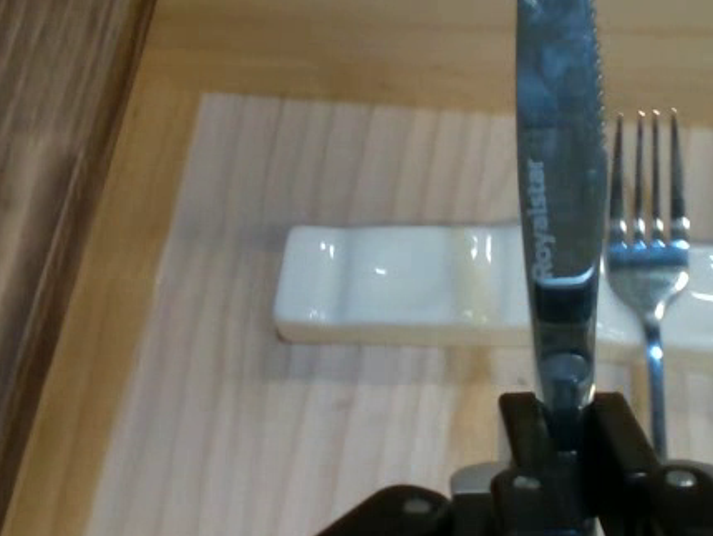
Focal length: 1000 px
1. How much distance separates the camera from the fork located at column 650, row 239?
36.2 cm
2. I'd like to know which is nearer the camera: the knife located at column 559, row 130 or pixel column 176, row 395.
the knife located at column 559, row 130
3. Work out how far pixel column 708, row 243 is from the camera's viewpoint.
38.1 cm
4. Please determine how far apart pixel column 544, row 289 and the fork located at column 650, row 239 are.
22.2 cm
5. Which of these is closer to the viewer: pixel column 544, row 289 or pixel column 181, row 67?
pixel column 544, row 289
